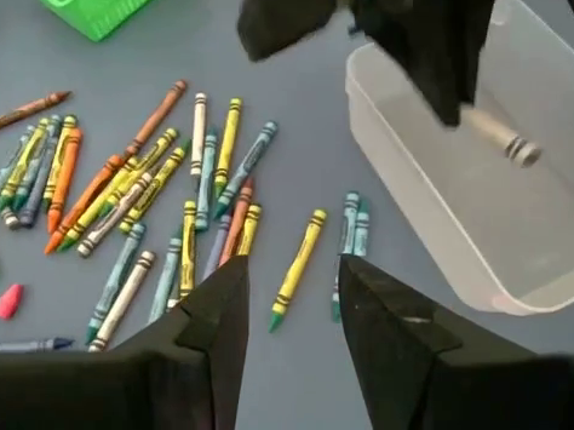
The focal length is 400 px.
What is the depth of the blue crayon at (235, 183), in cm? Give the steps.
Real size ~ 9.0 cm
Endpoints: (214, 217), (274, 122)
Apparent size = sqrt((274 - 214)**2 + (217 - 122)**2) = 112 px
Distance from the camera = focal length * real size / apparent size = 400 * 9.0 / 112 = 32.1 cm
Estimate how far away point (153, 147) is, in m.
0.32
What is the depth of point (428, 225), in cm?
24.5
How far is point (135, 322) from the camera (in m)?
0.27
